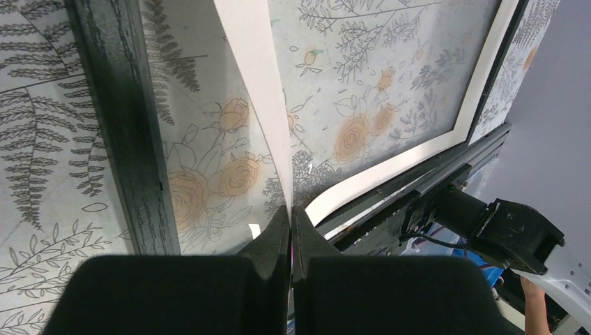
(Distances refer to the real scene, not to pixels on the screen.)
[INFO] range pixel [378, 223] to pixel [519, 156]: 49.4 centimetres
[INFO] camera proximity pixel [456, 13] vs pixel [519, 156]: Pixel [456, 13]
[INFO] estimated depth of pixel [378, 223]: 36.6 centimetres
